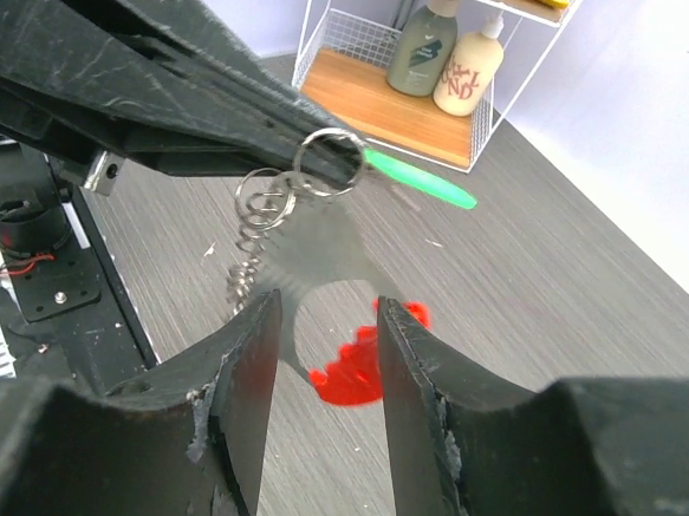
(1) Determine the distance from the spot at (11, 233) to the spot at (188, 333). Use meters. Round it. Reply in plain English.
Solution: The distance of the spot at (11, 233) from the spot at (188, 333) is about 0.19 m.
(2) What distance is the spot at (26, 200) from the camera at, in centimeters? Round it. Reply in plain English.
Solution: From the lens, the spot at (26, 200) is about 38 cm away.
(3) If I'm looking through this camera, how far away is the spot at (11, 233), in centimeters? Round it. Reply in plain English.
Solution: From the viewpoint of this photo, the spot at (11, 233) is 43 cm away.
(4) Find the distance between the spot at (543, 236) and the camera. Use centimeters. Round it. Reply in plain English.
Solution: Measured from the camera, the spot at (543, 236) is 68 cm away.
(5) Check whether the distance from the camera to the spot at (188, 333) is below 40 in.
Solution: Yep.
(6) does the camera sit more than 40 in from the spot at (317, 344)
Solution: Nope.
